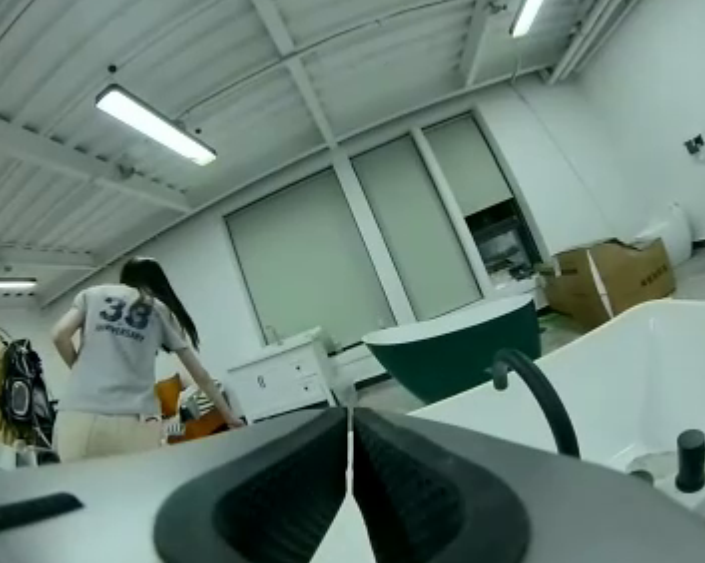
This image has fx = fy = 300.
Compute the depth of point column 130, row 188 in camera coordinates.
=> Maybe 2.41 m.
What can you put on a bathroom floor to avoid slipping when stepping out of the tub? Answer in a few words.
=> A non-slip bath mat
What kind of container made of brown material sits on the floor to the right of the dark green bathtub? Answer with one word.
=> Box
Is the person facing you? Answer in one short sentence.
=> No, the person has their back to you.
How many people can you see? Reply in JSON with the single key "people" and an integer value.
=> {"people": 1}
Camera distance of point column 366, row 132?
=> I'd say 3.35 m.
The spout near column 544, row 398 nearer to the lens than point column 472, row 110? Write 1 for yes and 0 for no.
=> 1
